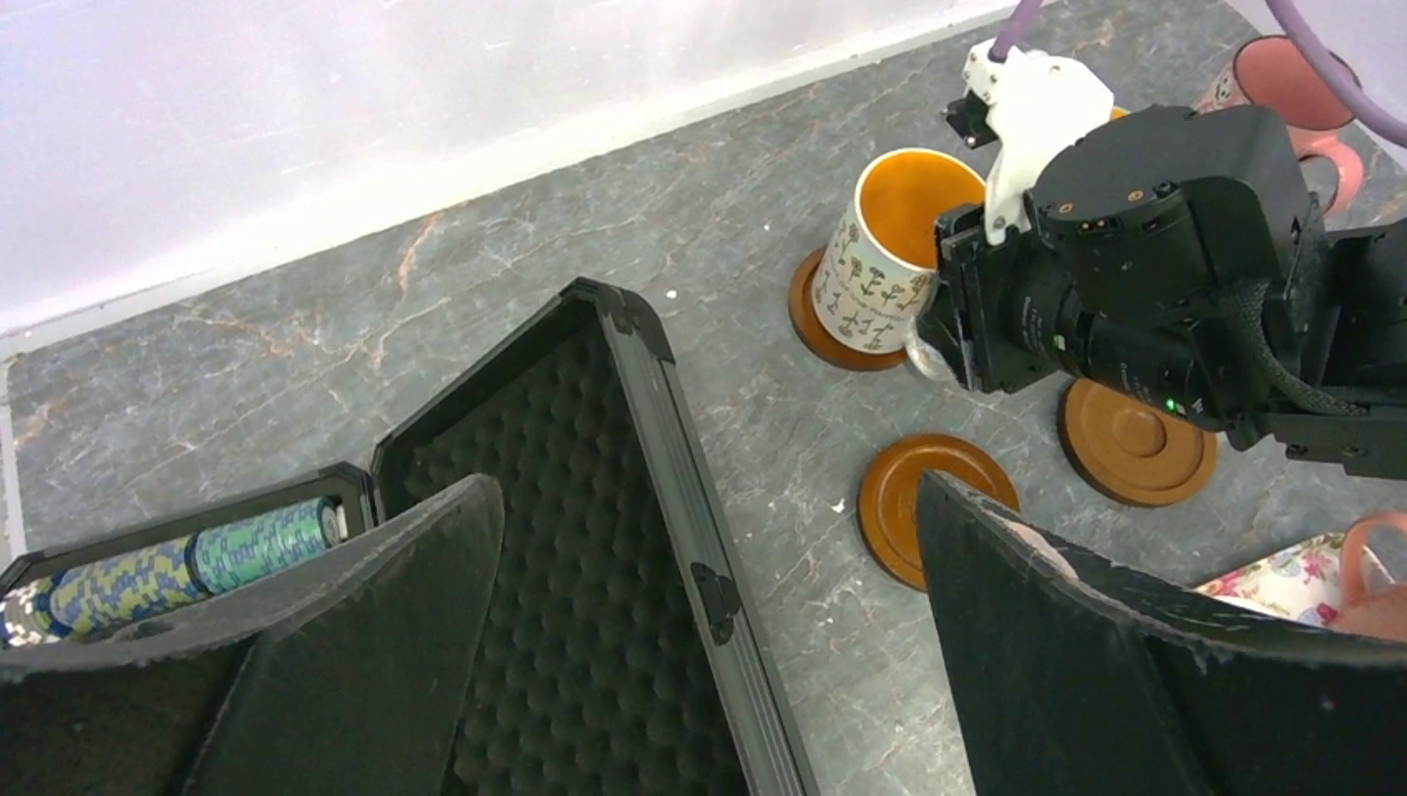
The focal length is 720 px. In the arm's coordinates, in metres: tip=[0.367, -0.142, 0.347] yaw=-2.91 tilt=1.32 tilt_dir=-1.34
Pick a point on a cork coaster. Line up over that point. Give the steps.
Cork coaster: pixel (823, 344)
Spot straight below the gripper: (707, 605)
Offset right in the image ≈ 0.085 m
Offset up in the image ≈ 0.214 m
Image right, in the arm's axes = (cos(yaw), sin(yaw)) = (cos(-2.91), sin(-2.91)) = (-0.973, -0.230)
Image up, in the arm's axes = (-sin(yaw), cos(yaw)) = (0.230, -0.973)
Move = offset right × image right + offset up × image up = 0.085 × (-0.973, -0.230) + 0.214 × (0.230, -0.973) = (-0.033, -0.228) m
Goal = tip + move = (0.367, -0.142) + (-0.033, -0.228) = (0.334, -0.370) m
Length of the move = √((-0.033)² + (-0.228)²) = 0.230 m
Already lined up (within 0.02 m)? 0.230 ≥ 0.02, so no
